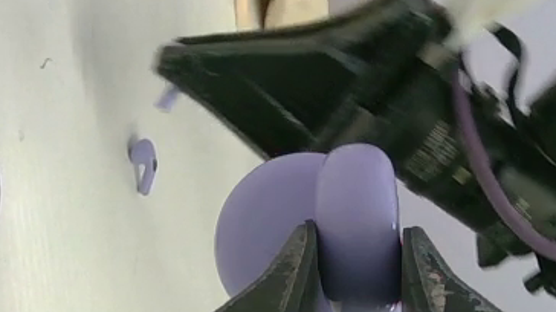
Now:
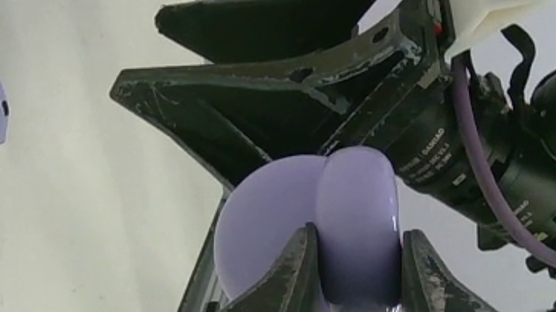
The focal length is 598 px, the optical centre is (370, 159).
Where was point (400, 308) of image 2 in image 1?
on the gripper
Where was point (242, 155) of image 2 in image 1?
moved
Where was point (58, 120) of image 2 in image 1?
[181, 197]
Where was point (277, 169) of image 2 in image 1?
moved
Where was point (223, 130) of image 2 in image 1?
moved
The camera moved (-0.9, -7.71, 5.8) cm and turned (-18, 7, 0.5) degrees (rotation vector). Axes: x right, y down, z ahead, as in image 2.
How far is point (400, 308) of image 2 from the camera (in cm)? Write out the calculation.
In image 1: it moves with the camera, so can't triangulate
Depth: about 9.3 cm
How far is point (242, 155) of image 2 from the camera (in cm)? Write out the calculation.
In image 1: it moved, so can't triangulate
Depth: about 24.5 cm
